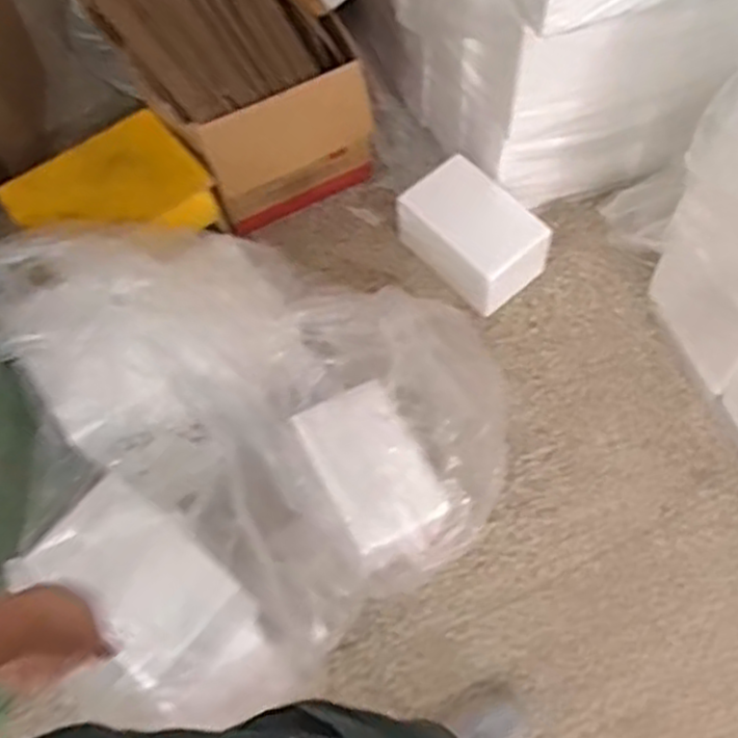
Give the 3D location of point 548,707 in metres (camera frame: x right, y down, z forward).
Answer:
(0.271, 0.508, 1.214)

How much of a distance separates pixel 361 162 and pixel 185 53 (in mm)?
462

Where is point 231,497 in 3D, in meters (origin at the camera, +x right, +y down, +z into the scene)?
(-0.179, 0.169, 1.093)

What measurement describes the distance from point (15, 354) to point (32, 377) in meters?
0.040

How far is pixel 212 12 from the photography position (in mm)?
1218

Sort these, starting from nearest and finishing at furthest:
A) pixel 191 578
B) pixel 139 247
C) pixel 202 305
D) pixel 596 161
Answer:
pixel 191 578 → pixel 202 305 → pixel 139 247 → pixel 596 161

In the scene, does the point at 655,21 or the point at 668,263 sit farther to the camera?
the point at 668,263

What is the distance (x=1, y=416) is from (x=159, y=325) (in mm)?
233

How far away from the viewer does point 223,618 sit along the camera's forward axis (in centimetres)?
105.2

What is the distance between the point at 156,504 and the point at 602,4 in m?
0.934

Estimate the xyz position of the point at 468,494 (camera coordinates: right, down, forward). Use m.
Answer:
(0.145, 0.181, 1.170)

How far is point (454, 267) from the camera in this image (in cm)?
150.1

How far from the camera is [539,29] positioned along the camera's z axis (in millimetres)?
1146

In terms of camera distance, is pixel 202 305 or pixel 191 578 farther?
pixel 202 305

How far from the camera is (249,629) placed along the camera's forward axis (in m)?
1.074

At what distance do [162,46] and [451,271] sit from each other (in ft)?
2.031

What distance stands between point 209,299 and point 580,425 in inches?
26.39

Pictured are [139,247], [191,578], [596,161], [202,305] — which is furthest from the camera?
[596,161]

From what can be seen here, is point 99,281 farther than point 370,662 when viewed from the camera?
No

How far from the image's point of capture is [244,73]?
4.346 feet

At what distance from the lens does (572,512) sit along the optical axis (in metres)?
1.335

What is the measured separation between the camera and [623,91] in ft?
4.450

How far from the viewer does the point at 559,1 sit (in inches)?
42.63
